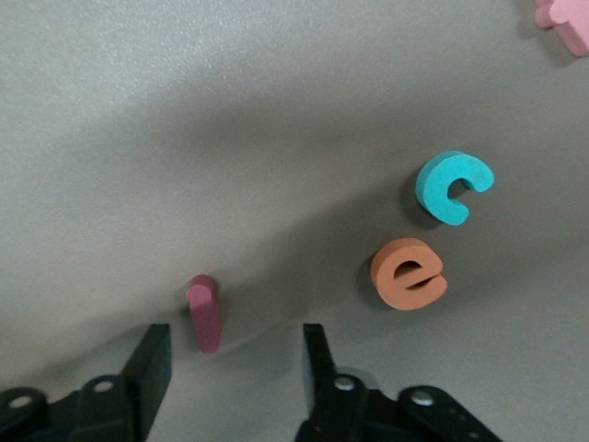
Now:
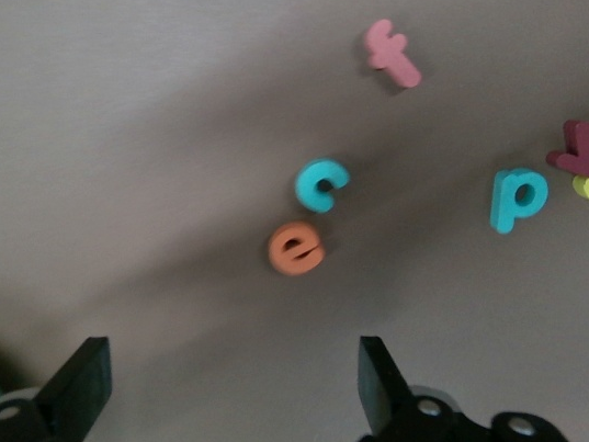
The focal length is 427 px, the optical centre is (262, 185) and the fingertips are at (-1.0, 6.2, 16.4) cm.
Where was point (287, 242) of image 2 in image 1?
[400, 265]
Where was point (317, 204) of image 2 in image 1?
[448, 214]
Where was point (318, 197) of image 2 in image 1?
[450, 205]
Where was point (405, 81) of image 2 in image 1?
out of view
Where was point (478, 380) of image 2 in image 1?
out of view
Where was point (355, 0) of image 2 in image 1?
out of view
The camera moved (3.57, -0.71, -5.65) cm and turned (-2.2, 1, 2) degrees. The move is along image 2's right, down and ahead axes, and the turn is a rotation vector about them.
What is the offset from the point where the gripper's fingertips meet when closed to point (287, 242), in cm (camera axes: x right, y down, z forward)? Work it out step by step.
Same point in image 1: (400, 265)
Lens distortion: small
Corrected for the turn = (400, 265) rotated by (2.2, -1, -2) degrees = (393, 243)
Disparity in x = 393 - 287 = 106 px
Pixels from centre = 393 - 262 = 131 px
Depth = (focal length * move right - pixels from centre * move ahead) / disparity = (427 * 3.57 - 131 * (-5.65)) / 106 = (1524.39 - (-740.15)) / 106 = 2264.54 / 106 = 21.4 cm
Right of the camera = (x - centre x) * depth / focal length = (287 - 262) * 21.4 / 427 = 1.3 cm
Down from the camera = (y - centre y) * depth / focal length = (242 - 185) * 21.4 / 427 = 2.9 cm
Offset = (right, down, depth) - fingertips = (1.3, 2.9, 21.4) - (-1.0, 6.2, 16.4) = (2.3, -3.3, 5.0) cm
If I closed now, would that point be between the fingertips? no
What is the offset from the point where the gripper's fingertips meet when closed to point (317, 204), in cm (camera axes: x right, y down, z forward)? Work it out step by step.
Same point in image 1: (448, 214)
Lens distortion: small
Corrected for the turn = (448, 214) rotated by (2.2, -1, -2) degrees = (440, 191)
Disparity in x = 440 - 317 = 123 px
Pixels from centre = 440 - 262 = 178 px
Depth = (focal length * move right - pixels from centre * move ahead) / disparity = (427 * 3.57 - 178 * (-5.65)) / 123 = (1524.39 - (-1005.7)) / 123 = 2530.09 / 123 = 20.6 cm
Right of the camera = (x - centre x) * depth / focal length = (317 - 262) * 20.6 / 427 = 2.7 cm
Down from the camera = (y - centre y) * depth / focal length = (204 - 185) * 20.6 / 427 = 0.9 cm
Offset = (right, down, depth) - fingertips = (2.7, 0.9, 20.6) - (-1.0, 6.2, 16.4) = (3.7, -5.3, 4.2) cm
If I closed now, would that point be between the fingertips? no
